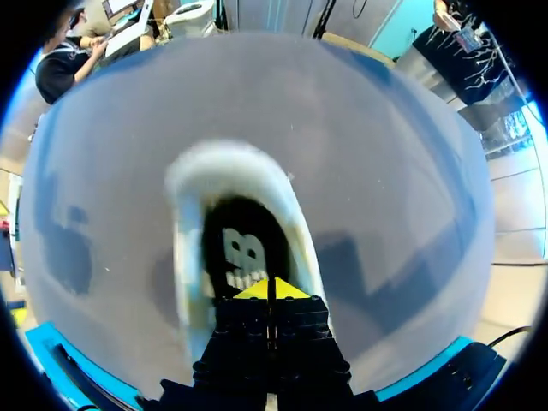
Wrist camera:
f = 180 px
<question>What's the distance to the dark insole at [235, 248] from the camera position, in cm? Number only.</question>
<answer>11.8</answer>
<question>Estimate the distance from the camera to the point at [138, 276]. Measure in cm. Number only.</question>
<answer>15.2</answer>
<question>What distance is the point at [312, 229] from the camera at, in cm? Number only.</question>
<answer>17.5</answer>
